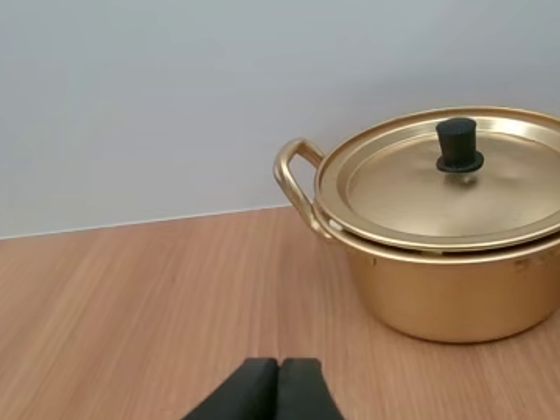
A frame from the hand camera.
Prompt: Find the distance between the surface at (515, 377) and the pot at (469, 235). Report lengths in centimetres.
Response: 7.7

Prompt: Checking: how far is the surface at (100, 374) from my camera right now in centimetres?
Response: 36.1

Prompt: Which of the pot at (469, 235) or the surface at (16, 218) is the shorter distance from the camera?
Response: pot at (469, 235)

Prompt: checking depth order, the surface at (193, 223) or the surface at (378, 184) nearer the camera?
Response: surface at (378, 184)

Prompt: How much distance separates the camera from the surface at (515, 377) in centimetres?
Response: 29.3

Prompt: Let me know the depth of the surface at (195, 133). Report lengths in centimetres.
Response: 48.5

